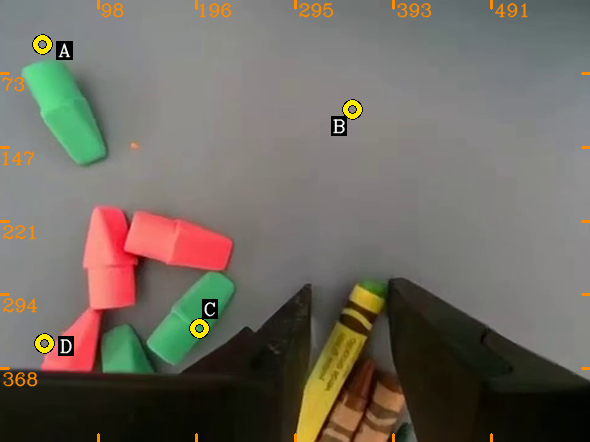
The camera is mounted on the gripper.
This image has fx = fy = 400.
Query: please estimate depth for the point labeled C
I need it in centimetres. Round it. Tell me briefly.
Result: Approximately 9 centimeters.
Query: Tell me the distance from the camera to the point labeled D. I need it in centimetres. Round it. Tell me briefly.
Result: Roughly 10 centimeters from the viewpoint.
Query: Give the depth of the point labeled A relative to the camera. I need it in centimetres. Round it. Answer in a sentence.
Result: Its depth is about 10 centimeters.
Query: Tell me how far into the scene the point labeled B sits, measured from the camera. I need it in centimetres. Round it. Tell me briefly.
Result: 11 centimeters or so.
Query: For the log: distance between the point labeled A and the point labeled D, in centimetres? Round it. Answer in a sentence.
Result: I get 8 centimeters.
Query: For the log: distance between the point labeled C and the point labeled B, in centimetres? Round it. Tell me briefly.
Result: roughly 7 centimeters
